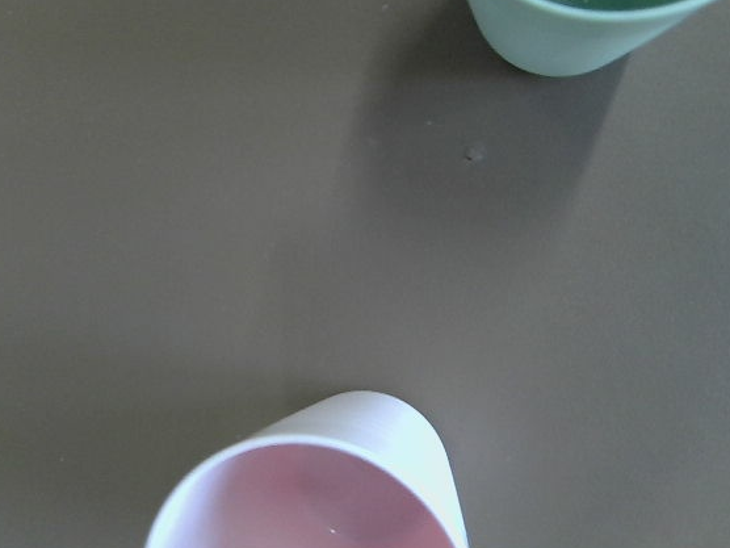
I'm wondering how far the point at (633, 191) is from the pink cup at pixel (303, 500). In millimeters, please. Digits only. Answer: 151
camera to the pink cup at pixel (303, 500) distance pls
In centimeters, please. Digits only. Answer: 21.0
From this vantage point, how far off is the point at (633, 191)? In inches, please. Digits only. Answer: 7.6
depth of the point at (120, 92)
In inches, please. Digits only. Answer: 8.8
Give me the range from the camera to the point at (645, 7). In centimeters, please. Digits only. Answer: 18.4
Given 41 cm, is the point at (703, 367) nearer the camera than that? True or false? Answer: True.
